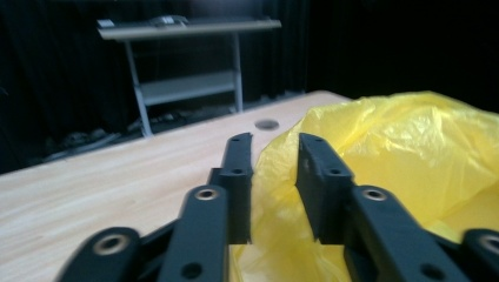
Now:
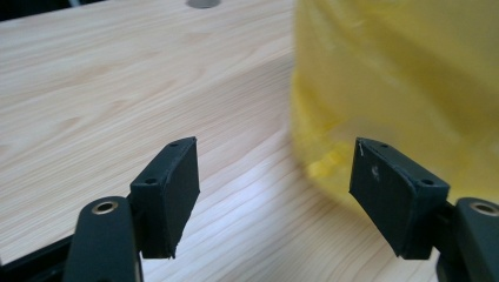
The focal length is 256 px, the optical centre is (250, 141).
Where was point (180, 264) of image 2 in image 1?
out of view
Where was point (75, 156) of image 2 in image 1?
hidden
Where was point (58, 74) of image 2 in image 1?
[180, 178]
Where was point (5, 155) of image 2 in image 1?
hidden
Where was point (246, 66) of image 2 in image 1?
hidden
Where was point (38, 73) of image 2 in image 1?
[167, 176]
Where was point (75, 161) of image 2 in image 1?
hidden
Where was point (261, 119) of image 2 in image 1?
hidden
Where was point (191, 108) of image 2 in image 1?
hidden
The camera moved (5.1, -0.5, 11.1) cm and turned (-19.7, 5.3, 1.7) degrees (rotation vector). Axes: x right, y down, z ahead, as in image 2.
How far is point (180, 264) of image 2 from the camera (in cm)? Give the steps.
Match in image 1: out of view, so can't triangulate
Depth ≈ 13.4 cm
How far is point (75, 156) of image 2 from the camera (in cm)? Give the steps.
Match in image 1: hidden, so can't triangulate
Depth ≈ 18.0 cm
